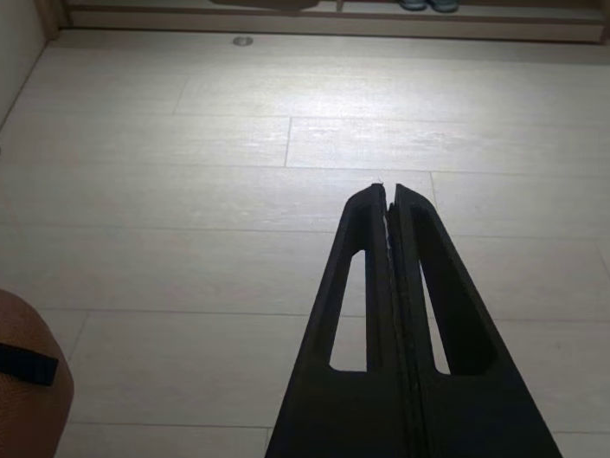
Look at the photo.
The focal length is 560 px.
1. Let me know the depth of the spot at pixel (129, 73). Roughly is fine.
about 1.52 m
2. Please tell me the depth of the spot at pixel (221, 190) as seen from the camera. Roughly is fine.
about 1.17 m
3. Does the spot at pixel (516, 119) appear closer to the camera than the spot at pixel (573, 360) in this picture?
nope
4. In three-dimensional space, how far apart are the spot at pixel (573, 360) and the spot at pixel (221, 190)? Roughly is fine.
about 0.73 m
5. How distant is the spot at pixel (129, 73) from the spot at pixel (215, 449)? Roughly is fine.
about 1.08 m
